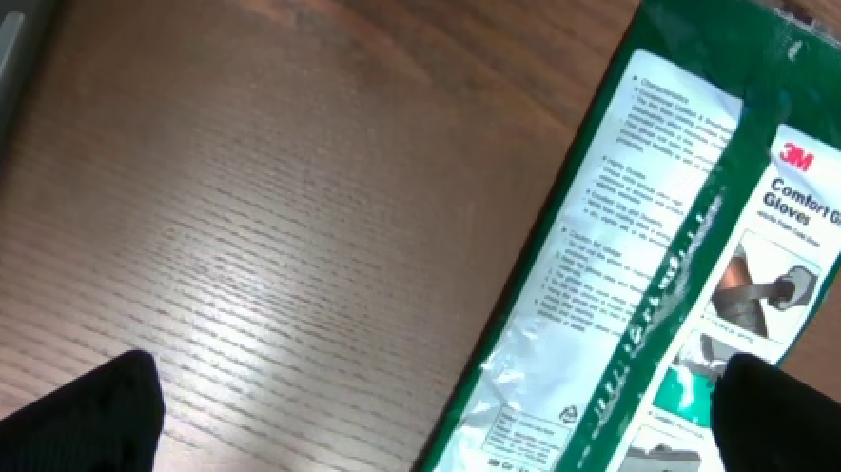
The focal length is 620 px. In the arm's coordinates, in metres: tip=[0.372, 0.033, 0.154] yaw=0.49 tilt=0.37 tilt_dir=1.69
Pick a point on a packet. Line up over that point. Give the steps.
Packet: pixel (746, 132)
Going straight down, the gripper lands at: (375, 207)
Offset right in the picture ~ 0.151 m
Offset up in the picture ~ 0.033 m
Picture right, in the arm's axes = (cos(yaw), sin(yaw)) = (cos(0.49), sin(0.49)) = (0.882, 0.471)
Picture up, in the arm's axes = (-sin(yaw), cos(yaw)) = (-0.471, 0.882)
Move = offset right * picture right + offset up * picture up = 0.151 * (0.882, 0.471) + 0.033 * (-0.471, 0.882) = (0.118, 0.100) m
New position = tip + move = (0.372, 0.033) + (0.118, 0.100) = (0.490, 0.133) m
Length of the move = sqrt(0.118**2 + 0.100**2) = 0.155 m
Lined up before the move (within 0.02 m)? 0.155 >= 0.02, so no
